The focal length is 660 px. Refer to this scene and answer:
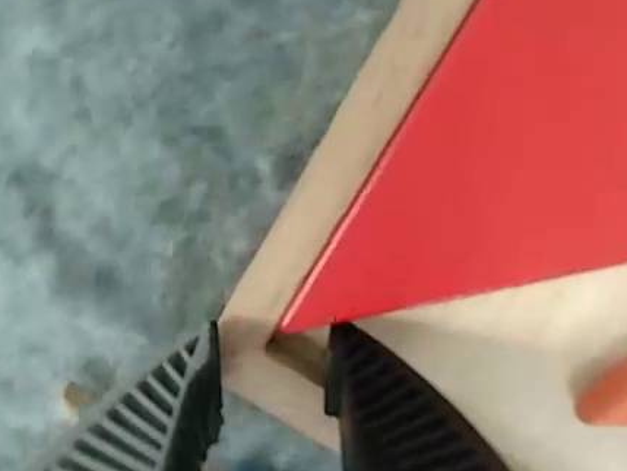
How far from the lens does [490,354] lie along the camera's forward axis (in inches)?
5.07

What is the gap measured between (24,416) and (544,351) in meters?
0.101

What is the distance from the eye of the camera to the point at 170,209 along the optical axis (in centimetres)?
11.4

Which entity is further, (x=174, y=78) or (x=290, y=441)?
(x=290, y=441)

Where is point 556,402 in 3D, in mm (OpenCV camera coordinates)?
(48, 33, 132)

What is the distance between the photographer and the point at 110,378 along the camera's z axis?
0.402 ft

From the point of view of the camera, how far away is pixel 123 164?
112 mm

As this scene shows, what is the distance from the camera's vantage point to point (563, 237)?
11.4cm

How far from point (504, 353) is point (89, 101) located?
8.9 centimetres

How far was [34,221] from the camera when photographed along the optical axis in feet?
0.372

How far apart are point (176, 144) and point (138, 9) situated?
0.022 metres

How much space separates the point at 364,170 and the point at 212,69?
3.0cm

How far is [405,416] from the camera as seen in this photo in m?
0.098

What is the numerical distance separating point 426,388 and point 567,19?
2.40 inches

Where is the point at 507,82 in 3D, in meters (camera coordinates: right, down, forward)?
(0.031, -0.024, 0.108)

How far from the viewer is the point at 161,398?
0.100 meters

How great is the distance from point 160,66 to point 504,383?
8.7cm

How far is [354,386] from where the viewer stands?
0.105m

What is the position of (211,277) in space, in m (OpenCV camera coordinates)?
(-0.018, 0.008, 0.118)
